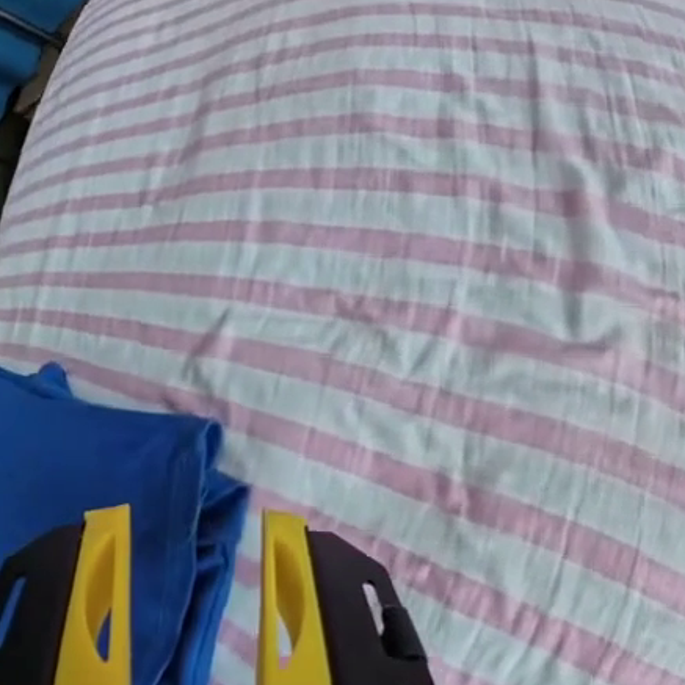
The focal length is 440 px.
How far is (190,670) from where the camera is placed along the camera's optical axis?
0.246 meters

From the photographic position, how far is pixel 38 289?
20.44 inches

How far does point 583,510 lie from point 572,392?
6.5 centimetres

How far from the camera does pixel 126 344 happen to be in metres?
0.410

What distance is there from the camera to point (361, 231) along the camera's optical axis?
1.119 feet

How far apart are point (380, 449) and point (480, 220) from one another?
0.167 meters

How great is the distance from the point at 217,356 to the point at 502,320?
214 millimetres

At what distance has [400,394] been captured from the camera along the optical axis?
0.295 meters

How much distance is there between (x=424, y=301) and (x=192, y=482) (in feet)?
0.668

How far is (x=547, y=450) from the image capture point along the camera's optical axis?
247 mm

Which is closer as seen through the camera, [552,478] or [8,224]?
[552,478]

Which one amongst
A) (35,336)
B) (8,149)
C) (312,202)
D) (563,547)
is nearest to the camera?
(563,547)

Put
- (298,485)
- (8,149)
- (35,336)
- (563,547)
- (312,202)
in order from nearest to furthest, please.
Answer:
1. (563,547)
2. (298,485)
3. (312,202)
4. (35,336)
5. (8,149)

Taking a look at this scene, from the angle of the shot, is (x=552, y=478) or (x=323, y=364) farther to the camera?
(x=323, y=364)

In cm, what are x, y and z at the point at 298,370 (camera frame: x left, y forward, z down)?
(3.1, 32.6, 2.0)

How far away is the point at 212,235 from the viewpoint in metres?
0.400

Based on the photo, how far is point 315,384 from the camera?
318mm

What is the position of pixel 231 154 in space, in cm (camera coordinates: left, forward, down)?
(9.2, 42.0, -18.6)

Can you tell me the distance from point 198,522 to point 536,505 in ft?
0.741

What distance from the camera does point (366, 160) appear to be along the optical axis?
35.5 cm

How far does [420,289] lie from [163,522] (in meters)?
0.249

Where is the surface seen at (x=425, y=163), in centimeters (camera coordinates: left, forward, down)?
(-6.6, 33.4, -13.3)

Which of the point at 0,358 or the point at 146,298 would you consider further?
the point at 0,358
